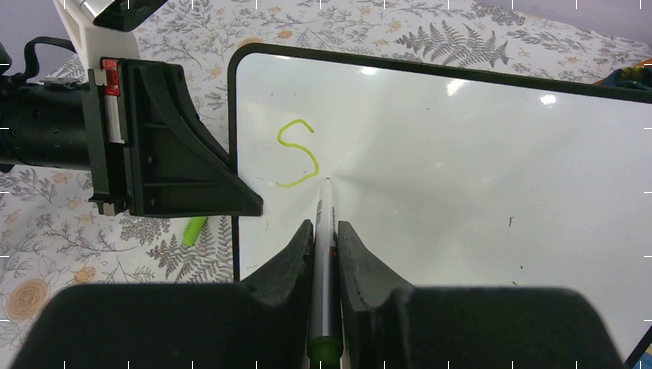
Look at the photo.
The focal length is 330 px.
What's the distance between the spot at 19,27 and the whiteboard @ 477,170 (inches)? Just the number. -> 25.0
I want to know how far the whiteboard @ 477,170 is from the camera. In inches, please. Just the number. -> 8.4
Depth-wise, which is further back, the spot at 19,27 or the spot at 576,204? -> spot at 19,27
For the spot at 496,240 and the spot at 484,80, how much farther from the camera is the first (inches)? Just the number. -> 1.6
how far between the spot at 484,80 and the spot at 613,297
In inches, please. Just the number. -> 7.4
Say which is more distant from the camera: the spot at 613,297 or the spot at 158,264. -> spot at 158,264
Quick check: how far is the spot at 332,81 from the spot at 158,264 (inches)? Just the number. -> 10.5
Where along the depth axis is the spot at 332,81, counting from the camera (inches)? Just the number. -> 7.9
